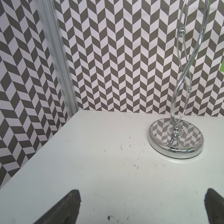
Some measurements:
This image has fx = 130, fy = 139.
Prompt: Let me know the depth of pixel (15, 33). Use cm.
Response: roughly 34.9 cm

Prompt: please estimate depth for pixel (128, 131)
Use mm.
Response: roughly 366 mm

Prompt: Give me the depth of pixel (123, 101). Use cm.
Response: roughly 47.4 cm

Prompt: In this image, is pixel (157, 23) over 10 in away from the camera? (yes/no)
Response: yes

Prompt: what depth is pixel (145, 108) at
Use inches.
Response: roughly 18.2 in

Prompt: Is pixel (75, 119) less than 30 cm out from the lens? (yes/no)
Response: no

